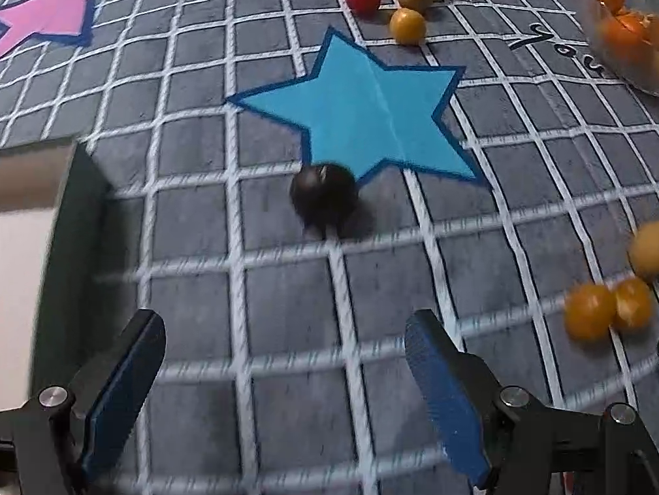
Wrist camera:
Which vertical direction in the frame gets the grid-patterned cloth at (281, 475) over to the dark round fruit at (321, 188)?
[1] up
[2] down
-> 1
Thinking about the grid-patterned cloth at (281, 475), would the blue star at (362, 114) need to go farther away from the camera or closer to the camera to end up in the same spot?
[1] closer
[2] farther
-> 1
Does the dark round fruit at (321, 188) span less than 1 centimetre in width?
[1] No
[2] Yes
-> 1
